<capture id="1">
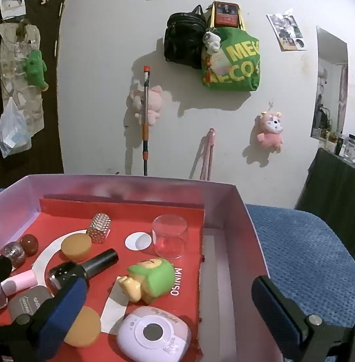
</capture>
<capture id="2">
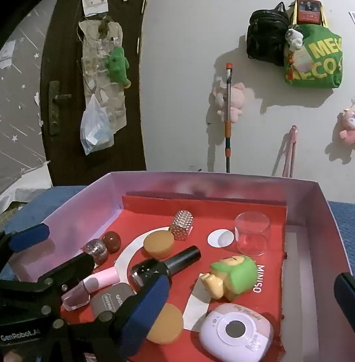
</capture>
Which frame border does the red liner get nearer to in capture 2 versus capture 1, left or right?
right
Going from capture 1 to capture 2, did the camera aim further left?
yes
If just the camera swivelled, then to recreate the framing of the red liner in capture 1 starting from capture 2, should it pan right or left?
right
